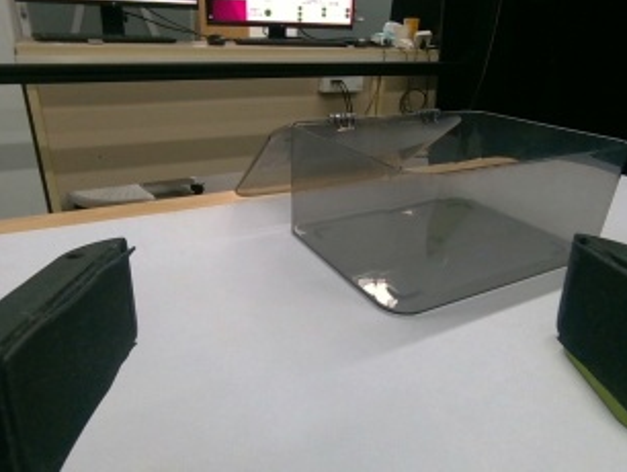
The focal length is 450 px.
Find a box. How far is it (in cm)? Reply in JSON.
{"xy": [445, 200], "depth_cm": 26.6}
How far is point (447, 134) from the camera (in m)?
0.473
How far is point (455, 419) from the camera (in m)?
0.215
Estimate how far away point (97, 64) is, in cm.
101.0
